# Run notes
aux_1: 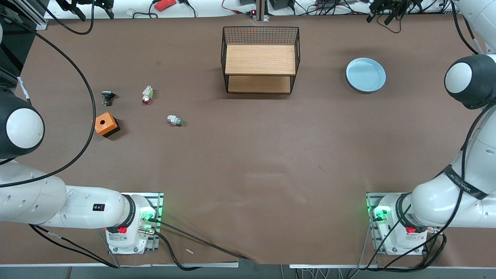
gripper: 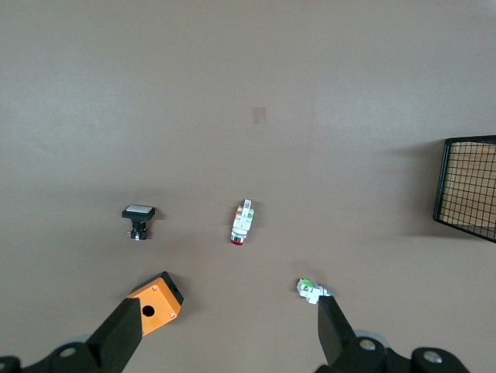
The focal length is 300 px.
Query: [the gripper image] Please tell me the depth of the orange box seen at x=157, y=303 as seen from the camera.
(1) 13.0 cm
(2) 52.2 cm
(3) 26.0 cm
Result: 2
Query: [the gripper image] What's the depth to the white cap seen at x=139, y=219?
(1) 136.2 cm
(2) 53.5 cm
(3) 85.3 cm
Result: 2
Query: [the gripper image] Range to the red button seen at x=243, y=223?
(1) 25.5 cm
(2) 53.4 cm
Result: 2
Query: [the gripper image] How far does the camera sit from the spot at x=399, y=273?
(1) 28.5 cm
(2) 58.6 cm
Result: 2
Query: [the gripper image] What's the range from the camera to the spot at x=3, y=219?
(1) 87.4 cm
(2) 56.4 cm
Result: 2
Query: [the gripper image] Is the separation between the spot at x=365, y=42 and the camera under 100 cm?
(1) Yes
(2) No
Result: 1
